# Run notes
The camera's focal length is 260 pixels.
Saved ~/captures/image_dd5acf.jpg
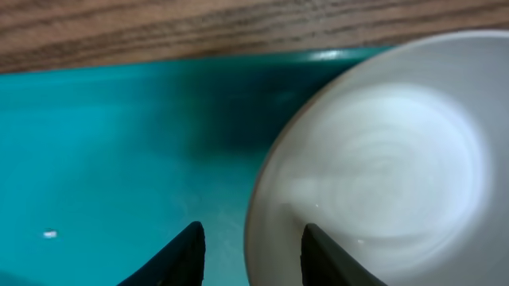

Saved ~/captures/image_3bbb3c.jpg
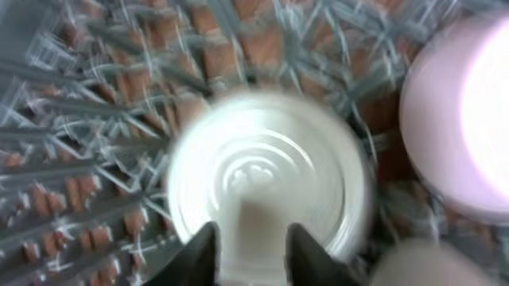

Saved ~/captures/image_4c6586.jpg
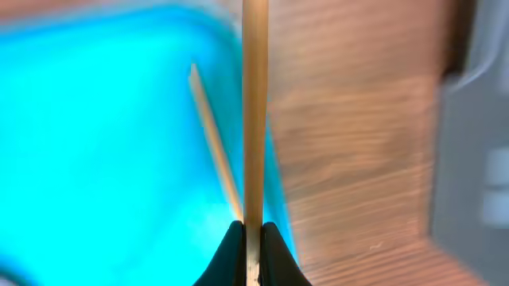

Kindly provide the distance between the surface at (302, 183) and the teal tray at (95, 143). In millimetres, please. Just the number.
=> 164
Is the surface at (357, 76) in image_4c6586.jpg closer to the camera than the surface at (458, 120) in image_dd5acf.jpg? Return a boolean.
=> false
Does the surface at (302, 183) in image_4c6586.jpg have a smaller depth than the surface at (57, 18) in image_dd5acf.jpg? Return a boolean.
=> false
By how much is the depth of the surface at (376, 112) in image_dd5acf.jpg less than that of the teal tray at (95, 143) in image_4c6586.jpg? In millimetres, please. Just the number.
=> 84
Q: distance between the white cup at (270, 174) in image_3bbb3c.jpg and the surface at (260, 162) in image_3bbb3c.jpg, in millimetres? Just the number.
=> 7
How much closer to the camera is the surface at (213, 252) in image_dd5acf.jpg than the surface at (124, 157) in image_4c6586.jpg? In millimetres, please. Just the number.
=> 59
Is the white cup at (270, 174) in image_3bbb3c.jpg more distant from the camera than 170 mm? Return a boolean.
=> false
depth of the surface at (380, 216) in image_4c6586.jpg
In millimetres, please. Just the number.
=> 239
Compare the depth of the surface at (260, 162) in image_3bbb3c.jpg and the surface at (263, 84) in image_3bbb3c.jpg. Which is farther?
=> surface at (263, 84) in image_3bbb3c.jpg
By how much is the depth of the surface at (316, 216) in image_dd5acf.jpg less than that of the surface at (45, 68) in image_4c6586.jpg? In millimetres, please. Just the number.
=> 55
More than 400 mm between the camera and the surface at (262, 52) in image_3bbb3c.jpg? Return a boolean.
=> false
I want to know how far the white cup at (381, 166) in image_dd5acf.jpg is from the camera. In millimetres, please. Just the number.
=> 111
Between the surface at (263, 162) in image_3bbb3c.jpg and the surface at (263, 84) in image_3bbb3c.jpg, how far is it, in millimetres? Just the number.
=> 110
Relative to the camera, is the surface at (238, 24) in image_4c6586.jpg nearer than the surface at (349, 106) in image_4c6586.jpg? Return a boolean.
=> true
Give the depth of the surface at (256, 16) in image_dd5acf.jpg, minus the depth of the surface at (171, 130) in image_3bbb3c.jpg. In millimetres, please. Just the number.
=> -114
